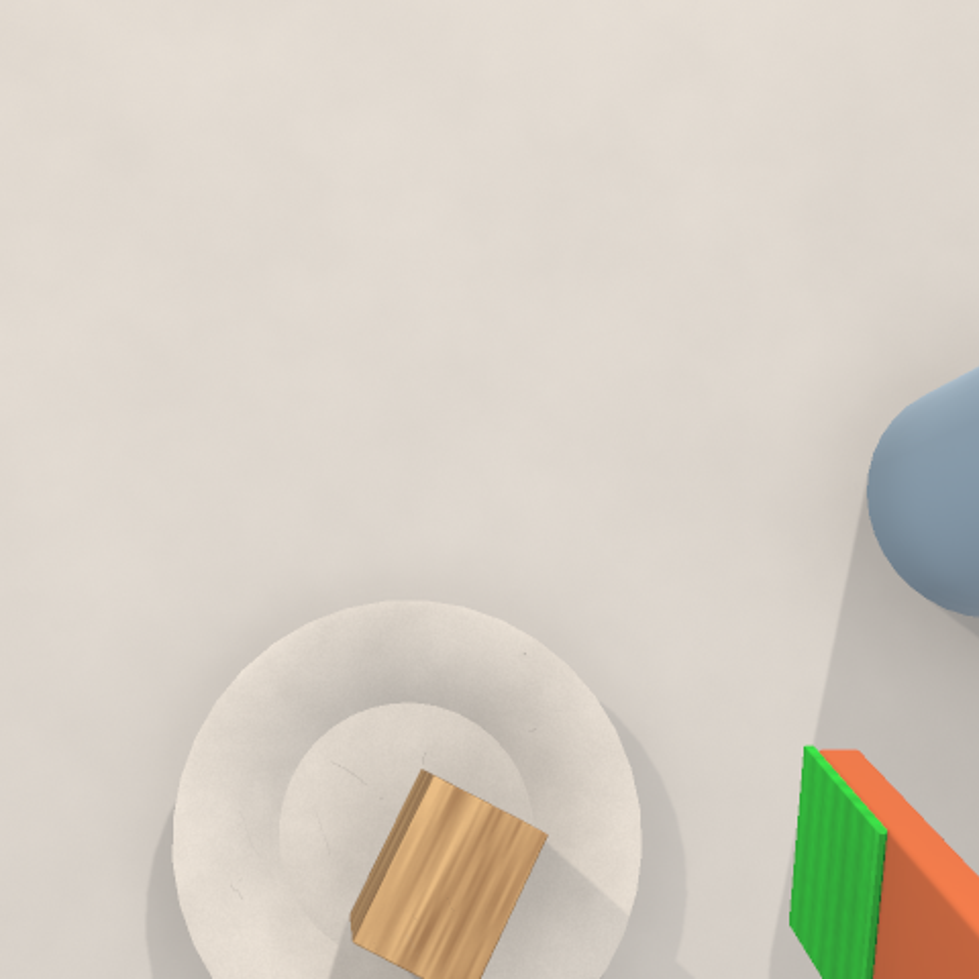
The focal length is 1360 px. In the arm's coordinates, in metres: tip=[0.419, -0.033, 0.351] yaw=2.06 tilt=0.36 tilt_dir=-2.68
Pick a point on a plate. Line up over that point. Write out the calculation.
Plate: at (349, 767)
Where the gripper would land: (317, 745)
Offset right in the image ≈ 0.011 m
Offset up in the image ≈ -0.007 m
Image right, in the arm's axes = (cos(yaw), sin(yaw)) = (cos(2.06), sin(2.06)) = (-0.470, 0.883)
Image up, in the arm's axes = (-sin(yaw), cos(yaw)) = (-0.883, -0.470)
Move = offset right · image right + offset up · image up = 0.011 · (-0.470, 0.883) + (-0.007) · (-0.883, -0.470) = (0.001, 0.013) m
Target = tip + move = (0.419, -0.033) + (0.001, 0.013) = (0.420, -0.020) m
Length of the move = √(0.001² + 0.013²) = 0.013 m
Lined up to begin with (within 0.02 m)? 0.013 < 0.02, so yes
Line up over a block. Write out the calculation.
Block: at (445, 882)
Where the gripper would land: (317, 745)
Offset right in the image ≈ 0.037 m
Offset up in the image ≈ -0.035 m
Image right, in the arm's axes = (cos(yaw), sin(yaw)) = (cos(2.06), sin(2.06)) = (-0.470, 0.883)
Image up, in the arm's axes = (-sin(yaw), cos(yaw)) = (-0.883, -0.470)
Move = offset right · image right + offset up · image up = 0.037 · (-0.470, 0.883) + (-0.035) · (-0.883, -0.470) = (0.014, 0.049) m
Target = tip + move = (0.419, -0.033) + (0.014, 0.049) = (0.433, 0.016) m
Length of the move = √(0.014² + 0.049²) = 0.051 m
Lined up to begin with (within 0.02 m)? 0.051 ≥ 0.02, so no
